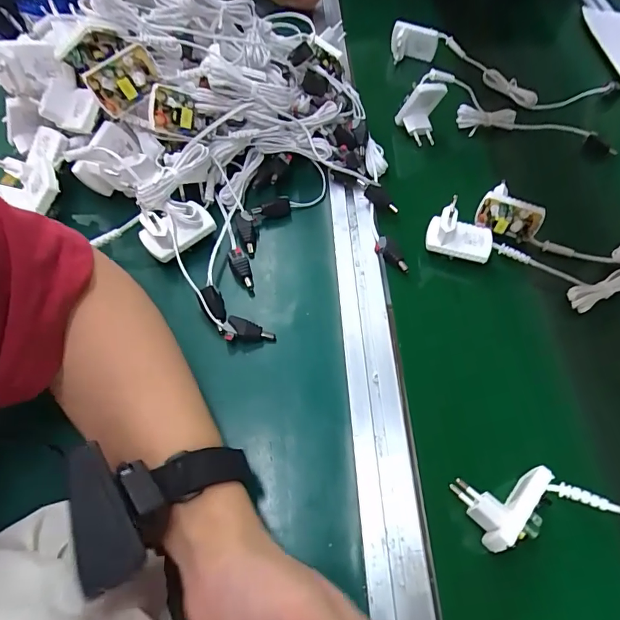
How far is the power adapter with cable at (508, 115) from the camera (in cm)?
50.0
